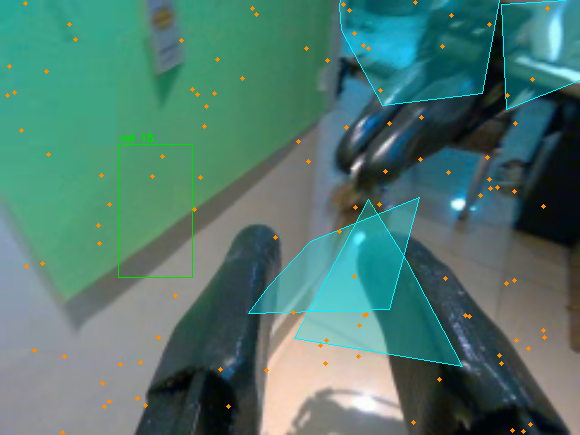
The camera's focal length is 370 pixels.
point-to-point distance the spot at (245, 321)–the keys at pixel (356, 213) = 0.090 m
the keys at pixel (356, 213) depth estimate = 0.145 m
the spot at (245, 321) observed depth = 0.064 m
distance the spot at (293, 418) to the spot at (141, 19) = 0.853 m
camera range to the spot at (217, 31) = 0.400 m
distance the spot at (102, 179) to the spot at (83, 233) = 0.052 m
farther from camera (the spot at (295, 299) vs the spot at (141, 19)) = The spot at (295, 299)
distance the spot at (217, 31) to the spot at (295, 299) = 0.736 m
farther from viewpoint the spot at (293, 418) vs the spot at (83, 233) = The spot at (293, 418)
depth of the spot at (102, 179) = 0.333 m
